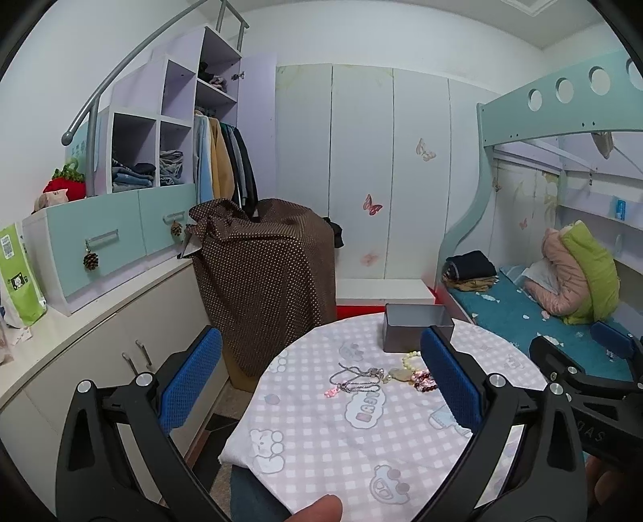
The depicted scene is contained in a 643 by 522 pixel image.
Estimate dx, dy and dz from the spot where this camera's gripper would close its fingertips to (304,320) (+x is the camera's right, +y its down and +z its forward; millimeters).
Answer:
(-68, 199, 775)

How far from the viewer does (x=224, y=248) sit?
0.895 metres

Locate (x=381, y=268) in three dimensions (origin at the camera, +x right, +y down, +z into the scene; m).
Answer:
(0.404, 0.067, 1.649)

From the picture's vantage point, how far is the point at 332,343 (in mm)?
510

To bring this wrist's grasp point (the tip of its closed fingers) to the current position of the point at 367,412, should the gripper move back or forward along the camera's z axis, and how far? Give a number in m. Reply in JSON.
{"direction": "forward", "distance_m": 0.198}

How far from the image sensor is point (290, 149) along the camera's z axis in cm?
146.3

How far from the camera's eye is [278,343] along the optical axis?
0.936 metres

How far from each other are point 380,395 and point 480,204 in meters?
1.565

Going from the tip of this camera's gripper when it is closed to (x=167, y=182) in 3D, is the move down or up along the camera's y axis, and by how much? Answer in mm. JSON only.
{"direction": "up", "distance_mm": 345}

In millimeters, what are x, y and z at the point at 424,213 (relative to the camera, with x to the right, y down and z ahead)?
(669, -297, 1507)

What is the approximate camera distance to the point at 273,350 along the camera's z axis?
3.151 ft

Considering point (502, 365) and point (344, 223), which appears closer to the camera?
point (502, 365)

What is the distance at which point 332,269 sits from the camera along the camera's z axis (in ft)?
4.069

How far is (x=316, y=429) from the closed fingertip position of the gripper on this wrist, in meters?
0.276

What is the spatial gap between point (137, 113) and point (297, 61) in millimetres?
1173

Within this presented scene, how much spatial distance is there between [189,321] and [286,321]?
393mm

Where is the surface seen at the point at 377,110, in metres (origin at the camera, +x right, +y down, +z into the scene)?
(0.354, -0.940, 1.338)

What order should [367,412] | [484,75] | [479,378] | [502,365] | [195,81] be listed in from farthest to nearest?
[484,75] → [195,81] → [502,365] → [367,412] → [479,378]

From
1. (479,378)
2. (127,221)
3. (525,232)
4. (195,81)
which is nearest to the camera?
(479,378)

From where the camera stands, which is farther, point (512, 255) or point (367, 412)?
point (512, 255)

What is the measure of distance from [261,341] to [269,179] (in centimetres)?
98.7

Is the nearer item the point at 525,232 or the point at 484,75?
the point at 484,75

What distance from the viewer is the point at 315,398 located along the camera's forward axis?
14.31 inches

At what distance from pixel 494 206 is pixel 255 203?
1.622 meters

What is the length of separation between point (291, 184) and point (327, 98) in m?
0.626

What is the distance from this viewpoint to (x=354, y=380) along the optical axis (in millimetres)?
403

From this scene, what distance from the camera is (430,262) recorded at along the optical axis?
5.240 feet
